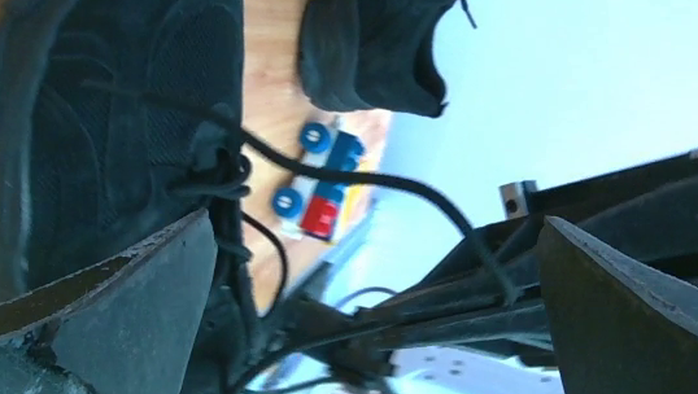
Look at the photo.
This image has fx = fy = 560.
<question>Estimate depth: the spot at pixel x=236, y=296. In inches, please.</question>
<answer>roughly 10.0 inches</answer>
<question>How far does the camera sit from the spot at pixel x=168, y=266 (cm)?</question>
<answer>roughly 11.9 centimetres</answer>
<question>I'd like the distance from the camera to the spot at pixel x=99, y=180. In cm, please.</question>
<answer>roughly 20.8 centimetres</answer>
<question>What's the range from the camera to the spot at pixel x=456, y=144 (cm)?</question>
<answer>roughly 85.8 centimetres</answer>
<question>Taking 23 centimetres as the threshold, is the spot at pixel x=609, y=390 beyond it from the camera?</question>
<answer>no</answer>
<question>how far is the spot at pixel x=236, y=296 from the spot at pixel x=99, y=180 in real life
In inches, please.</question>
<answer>roughly 3.1 inches</answer>
